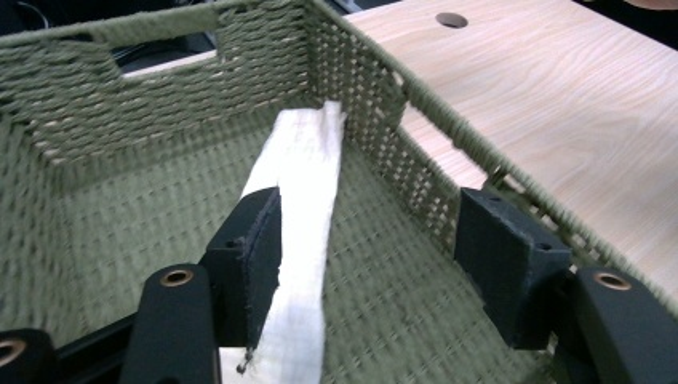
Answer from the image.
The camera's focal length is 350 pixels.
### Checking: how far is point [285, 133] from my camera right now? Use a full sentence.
From where the picture was taken, point [285, 133] is about 13.2 inches away.

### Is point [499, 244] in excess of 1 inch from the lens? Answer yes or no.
Yes

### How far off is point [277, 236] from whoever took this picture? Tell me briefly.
The picture puts point [277, 236] at a depth of 3.7 inches.

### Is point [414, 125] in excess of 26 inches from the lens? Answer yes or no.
No

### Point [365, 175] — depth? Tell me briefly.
From the lens, point [365, 175] is about 12.8 inches away.

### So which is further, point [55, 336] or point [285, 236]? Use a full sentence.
Measured from the camera, the farther of point [55, 336] and point [285, 236] is point [285, 236].

